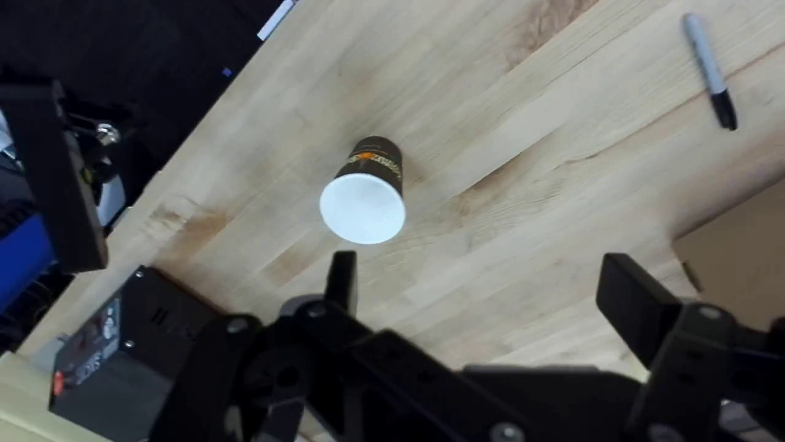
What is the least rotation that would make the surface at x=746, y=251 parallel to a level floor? 82°
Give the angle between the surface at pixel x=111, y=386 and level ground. 3°
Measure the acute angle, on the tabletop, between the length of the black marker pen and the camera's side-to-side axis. 53°
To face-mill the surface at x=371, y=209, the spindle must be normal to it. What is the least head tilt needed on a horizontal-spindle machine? 88°
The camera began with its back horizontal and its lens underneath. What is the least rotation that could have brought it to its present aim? 38°
